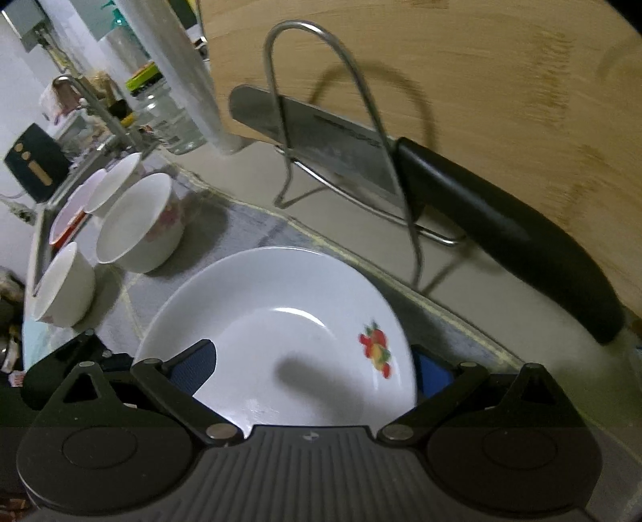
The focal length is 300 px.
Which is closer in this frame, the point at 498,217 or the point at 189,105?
the point at 498,217

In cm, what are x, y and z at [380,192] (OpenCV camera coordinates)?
(3.8, -4.5, 15.5)

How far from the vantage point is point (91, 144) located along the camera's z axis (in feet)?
2.870

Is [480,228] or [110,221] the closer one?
[480,228]

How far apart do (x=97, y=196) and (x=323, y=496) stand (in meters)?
0.466

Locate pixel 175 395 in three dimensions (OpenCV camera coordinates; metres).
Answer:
(-0.035, 0.031, 0.069)

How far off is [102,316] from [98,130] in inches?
47.24

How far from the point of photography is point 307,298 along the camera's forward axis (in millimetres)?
178

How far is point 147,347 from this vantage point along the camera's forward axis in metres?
0.183

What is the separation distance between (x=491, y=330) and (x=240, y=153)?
0.319 metres

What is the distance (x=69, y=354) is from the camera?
0.168 meters

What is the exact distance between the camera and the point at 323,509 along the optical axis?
35mm

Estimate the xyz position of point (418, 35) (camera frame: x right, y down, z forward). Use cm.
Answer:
(4.6, -10.3, 9.1)

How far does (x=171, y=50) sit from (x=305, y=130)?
8.27 inches

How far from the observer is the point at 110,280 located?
0.970 ft

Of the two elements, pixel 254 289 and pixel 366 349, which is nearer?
pixel 366 349

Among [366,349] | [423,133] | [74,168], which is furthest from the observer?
[74,168]

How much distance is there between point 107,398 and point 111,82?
1047mm

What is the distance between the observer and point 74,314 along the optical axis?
10.23 inches

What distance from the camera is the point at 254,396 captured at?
0.169 m

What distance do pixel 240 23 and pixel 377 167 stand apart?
0.152 m

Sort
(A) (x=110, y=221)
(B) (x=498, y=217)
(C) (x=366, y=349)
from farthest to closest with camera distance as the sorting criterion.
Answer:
(A) (x=110, y=221) > (C) (x=366, y=349) > (B) (x=498, y=217)

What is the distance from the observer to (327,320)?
0.172 meters
